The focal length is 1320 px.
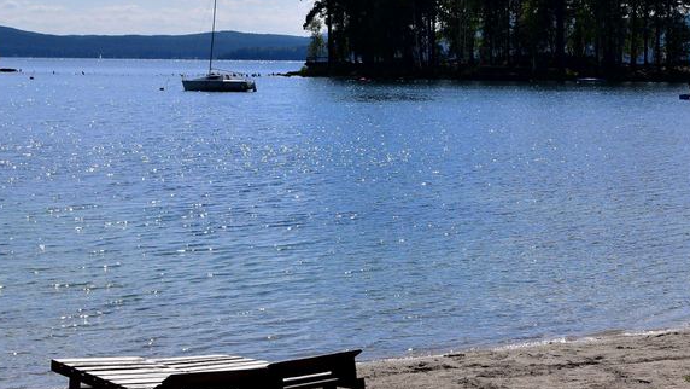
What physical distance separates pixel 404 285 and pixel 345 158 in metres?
36.5

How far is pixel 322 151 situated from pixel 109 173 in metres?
15.2

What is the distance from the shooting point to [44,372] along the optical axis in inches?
783

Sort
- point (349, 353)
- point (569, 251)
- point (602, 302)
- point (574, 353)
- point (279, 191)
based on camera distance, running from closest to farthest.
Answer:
point (349, 353)
point (574, 353)
point (602, 302)
point (569, 251)
point (279, 191)

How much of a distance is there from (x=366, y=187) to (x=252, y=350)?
28141 mm

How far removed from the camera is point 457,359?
1922 centimetres

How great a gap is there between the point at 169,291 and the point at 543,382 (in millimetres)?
11715

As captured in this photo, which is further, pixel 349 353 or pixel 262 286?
pixel 262 286

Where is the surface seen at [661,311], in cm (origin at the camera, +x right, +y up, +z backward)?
(585, -216, -2407)

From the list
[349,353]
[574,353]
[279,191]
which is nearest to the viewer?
[349,353]

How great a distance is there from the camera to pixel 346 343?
21.8m

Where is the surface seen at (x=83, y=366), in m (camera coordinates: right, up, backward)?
(-3.03, -2.01, -15.74)

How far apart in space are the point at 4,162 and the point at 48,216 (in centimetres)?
2333

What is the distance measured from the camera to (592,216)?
1548 inches

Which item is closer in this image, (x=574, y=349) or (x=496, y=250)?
(x=574, y=349)

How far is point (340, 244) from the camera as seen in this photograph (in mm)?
33862

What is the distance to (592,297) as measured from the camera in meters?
25.6

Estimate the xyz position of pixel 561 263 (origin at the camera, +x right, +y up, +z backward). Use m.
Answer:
(4.98, -1.60, -30.10)

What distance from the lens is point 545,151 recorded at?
218 feet

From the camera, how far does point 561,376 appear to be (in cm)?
1726

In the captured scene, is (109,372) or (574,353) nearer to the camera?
(109,372)

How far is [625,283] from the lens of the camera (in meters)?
27.2

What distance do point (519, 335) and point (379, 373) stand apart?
4.69m
